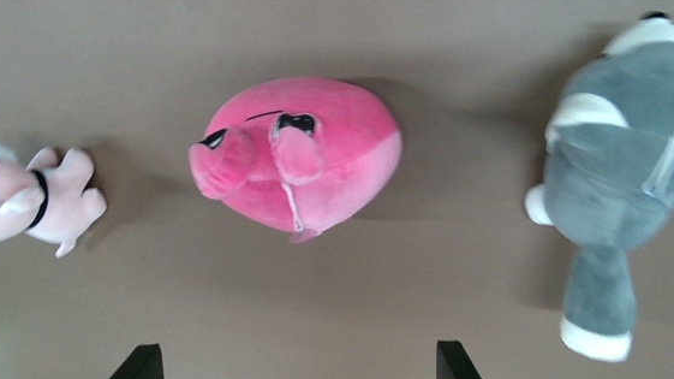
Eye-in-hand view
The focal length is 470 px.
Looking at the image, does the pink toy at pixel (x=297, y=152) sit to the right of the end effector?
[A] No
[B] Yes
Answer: A
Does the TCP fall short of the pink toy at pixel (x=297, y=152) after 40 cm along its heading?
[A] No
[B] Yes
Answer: A
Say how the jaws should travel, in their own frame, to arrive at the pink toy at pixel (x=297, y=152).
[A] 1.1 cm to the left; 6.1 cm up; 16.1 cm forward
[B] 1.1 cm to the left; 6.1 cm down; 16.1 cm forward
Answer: A
